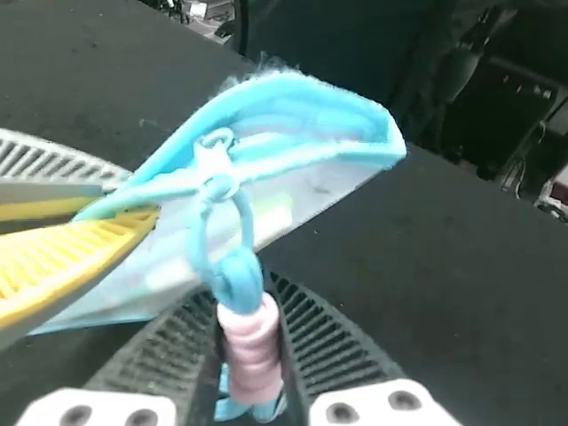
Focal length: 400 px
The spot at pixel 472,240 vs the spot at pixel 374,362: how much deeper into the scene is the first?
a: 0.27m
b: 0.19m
a
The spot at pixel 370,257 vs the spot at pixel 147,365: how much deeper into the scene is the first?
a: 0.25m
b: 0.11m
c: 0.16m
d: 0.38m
a
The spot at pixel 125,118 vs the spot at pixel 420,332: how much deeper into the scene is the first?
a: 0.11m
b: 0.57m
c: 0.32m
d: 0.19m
a
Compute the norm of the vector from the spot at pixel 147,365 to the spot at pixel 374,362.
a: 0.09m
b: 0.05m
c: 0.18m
b
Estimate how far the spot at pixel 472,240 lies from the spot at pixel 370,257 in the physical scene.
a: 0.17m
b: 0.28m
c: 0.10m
c
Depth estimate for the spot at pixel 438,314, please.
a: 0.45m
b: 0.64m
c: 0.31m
c
